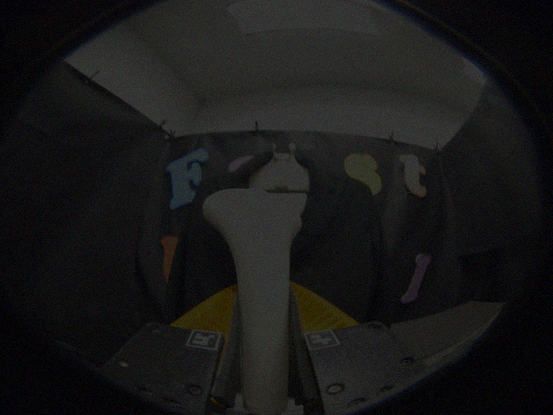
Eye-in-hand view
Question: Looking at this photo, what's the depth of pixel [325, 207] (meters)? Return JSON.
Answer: {"answer_m": 0.305}

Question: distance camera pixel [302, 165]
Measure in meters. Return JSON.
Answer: {"answer_m": 0.383}

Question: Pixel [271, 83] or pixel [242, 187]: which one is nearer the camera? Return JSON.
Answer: {"answer": "pixel [242, 187]"}

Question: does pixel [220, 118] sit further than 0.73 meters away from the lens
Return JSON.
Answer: {"answer": true}

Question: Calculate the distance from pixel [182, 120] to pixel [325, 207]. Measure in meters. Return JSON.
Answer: {"answer_m": 1.823}

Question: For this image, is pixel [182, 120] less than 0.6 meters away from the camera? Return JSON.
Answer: {"answer": false}

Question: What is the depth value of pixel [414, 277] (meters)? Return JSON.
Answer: {"answer_m": 0.620}

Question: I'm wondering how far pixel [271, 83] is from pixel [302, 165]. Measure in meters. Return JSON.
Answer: {"answer_m": 1.792}

